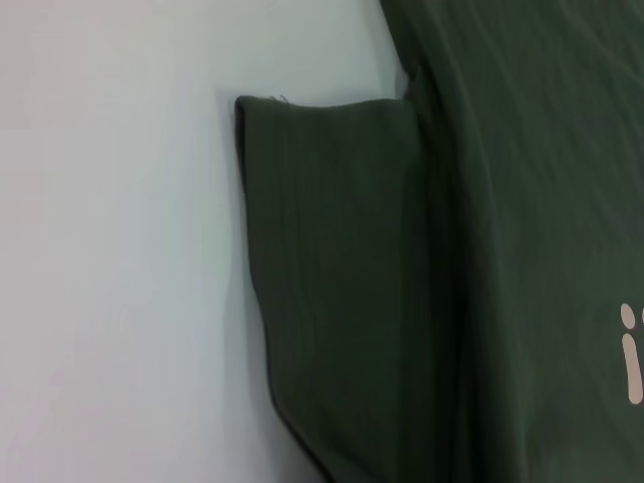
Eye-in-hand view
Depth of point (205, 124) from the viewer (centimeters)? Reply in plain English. The estimated depth of point (205, 124) from the camera is 19.6 centimeters.
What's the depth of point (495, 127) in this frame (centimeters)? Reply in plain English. Point (495, 127) is at a depth of 28.3 centimeters.
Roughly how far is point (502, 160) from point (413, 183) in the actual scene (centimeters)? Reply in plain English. The straight-line distance between point (502, 160) and point (413, 183) is 6.2 centimeters.
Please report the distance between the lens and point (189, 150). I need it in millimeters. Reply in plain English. From the lens, point (189, 150) is about 190 millimeters away.
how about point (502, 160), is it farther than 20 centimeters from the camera Yes.
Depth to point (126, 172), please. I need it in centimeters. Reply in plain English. The distance between the lens and point (126, 172) is 17.6 centimeters.
